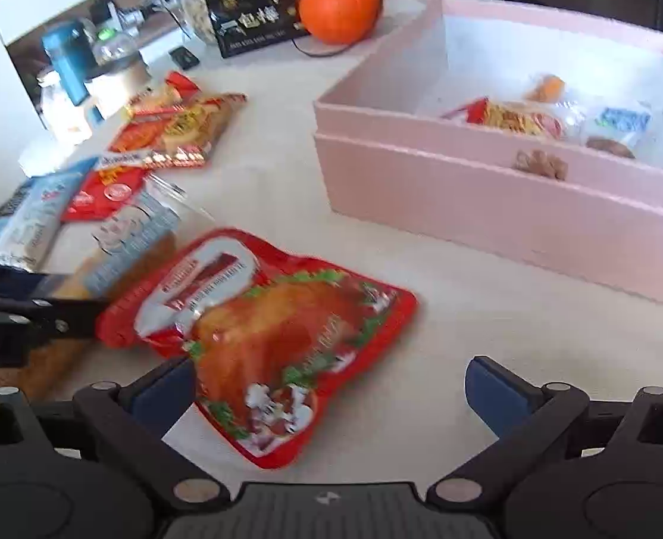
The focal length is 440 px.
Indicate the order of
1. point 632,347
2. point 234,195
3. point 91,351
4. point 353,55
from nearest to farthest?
point 632,347, point 91,351, point 234,195, point 353,55

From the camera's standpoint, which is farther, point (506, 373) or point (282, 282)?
point (282, 282)

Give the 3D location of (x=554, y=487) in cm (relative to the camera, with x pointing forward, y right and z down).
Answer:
(5.2, 3.2, 3.1)

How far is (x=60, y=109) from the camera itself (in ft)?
2.05

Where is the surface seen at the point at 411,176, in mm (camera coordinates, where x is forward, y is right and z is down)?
(194, 36, -41)

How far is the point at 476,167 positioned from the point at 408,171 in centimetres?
3.3

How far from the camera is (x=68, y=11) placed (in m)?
1.46

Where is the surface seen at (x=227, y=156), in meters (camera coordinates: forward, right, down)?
(0.304, -0.074, -0.080)

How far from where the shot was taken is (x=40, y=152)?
69.6 centimetres

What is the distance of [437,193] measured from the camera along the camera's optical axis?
193mm

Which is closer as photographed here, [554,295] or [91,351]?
[554,295]

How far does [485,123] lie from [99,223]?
0.842 feet

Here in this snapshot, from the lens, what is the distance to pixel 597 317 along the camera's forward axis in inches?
6.57

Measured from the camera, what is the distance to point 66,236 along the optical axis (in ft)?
0.91

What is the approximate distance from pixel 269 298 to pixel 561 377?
0.12m

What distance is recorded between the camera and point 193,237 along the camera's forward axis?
250 millimetres

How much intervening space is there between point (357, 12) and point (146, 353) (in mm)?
669

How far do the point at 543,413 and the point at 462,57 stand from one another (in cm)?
31.0

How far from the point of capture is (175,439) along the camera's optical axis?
0.17m

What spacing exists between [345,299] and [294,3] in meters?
0.78

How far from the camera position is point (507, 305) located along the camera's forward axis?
18.2cm

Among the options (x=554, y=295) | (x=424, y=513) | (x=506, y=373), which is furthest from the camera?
(x=554, y=295)
